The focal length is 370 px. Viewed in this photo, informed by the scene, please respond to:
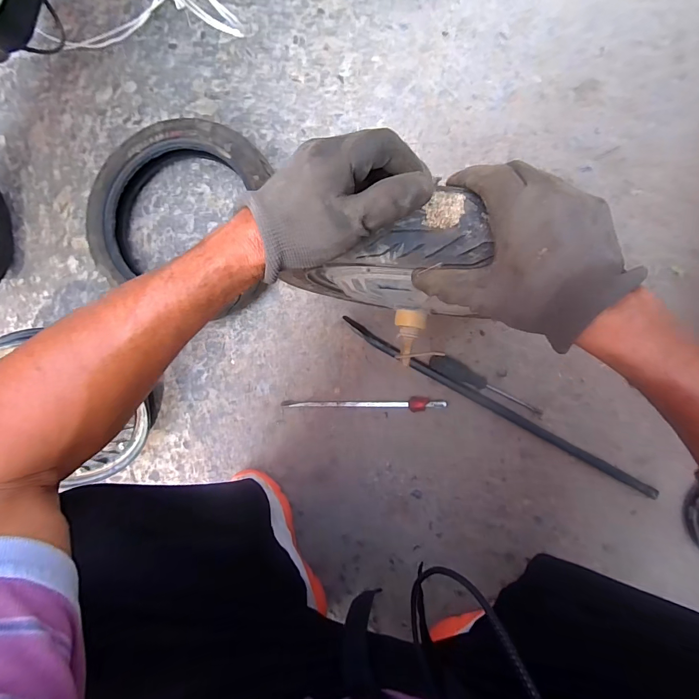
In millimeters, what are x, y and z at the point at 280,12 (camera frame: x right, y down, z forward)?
(-123, -599, 658)

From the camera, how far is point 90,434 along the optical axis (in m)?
0.25

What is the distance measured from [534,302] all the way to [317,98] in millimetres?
600

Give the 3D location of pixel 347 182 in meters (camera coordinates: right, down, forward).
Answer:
(-0.002, -0.110, 0.243)

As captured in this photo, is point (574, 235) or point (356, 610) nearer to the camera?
point (574, 235)

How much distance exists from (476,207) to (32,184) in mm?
872

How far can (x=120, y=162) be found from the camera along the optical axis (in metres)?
0.62

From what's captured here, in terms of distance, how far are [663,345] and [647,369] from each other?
0.059 feet

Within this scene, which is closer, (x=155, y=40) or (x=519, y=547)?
(x=519, y=547)

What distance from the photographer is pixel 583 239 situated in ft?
0.78

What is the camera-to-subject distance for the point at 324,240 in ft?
0.79

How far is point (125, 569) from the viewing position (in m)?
0.34

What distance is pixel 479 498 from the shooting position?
0.59m

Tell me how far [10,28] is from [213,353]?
0.58 meters

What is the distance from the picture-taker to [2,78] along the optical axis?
735 mm

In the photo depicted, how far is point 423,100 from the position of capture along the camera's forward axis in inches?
24.33

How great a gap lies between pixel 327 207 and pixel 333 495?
1.703 ft

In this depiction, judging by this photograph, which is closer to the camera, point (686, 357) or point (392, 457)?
point (686, 357)

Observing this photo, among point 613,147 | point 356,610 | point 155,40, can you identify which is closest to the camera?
point 356,610

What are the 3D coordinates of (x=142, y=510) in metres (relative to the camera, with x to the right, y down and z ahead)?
(-0.204, 0.159, 0.365)

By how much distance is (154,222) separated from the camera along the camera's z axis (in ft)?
2.25

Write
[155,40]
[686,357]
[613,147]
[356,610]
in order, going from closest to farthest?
[686,357] < [356,610] < [613,147] < [155,40]

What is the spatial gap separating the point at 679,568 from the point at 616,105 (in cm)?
71.0
